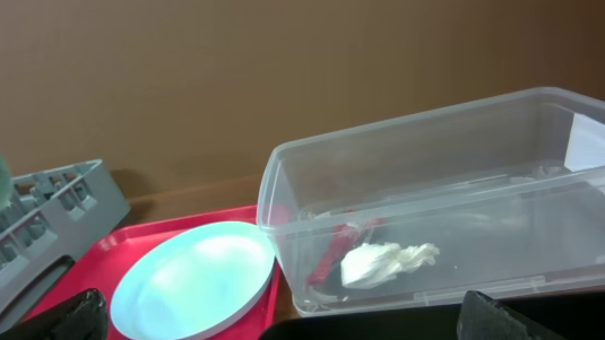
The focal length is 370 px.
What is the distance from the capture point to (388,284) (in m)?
0.315

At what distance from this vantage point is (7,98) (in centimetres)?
61.1

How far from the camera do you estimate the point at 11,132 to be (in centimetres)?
63.9

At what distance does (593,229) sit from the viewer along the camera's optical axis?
11.10 inches

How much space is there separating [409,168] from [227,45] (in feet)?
1.062

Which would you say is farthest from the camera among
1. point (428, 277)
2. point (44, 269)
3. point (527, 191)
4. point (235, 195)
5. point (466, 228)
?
point (235, 195)

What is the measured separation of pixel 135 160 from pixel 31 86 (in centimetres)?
21.1

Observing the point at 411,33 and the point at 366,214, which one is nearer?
the point at 366,214

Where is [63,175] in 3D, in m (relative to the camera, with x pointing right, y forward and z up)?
(-0.424, 0.626, -0.010)

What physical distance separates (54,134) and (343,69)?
1.709 ft

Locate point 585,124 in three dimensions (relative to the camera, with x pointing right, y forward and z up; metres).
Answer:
(0.266, 0.359, 0.043)

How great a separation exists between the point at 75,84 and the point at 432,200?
0.598 meters

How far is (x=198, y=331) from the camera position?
1.040 feet

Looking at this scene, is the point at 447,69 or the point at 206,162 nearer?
the point at 447,69

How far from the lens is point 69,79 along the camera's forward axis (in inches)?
23.22

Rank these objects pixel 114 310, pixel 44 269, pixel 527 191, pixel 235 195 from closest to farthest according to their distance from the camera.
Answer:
pixel 527 191
pixel 114 310
pixel 44 269
pixel 235 195

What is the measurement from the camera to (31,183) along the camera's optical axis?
64.2 centimetres

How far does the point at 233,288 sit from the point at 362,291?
13.8 centimetres

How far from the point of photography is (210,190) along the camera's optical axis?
62.5 centimetres

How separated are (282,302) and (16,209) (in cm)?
59.2

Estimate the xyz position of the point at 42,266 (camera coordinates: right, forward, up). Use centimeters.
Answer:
(-33.4, 44.8, -12.3)

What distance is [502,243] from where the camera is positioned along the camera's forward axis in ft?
0.952

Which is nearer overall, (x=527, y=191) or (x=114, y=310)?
(x=527, y=191)
